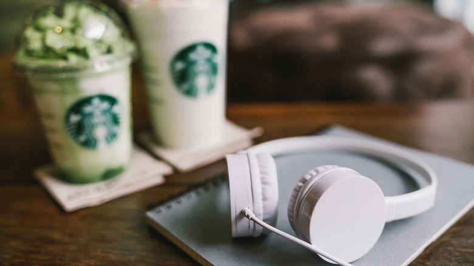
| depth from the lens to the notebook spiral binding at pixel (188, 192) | 43.9 centimetres |
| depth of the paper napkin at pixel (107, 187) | 46.4 centimetres |
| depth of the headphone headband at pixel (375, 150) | 47.1 centimetres |
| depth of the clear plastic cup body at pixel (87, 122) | 44.6 centimetres |
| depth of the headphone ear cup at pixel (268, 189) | 36.4 centimetres |
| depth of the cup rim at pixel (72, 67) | 42.4 centimetres |
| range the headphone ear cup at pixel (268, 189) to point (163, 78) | 19.4 centimetres |
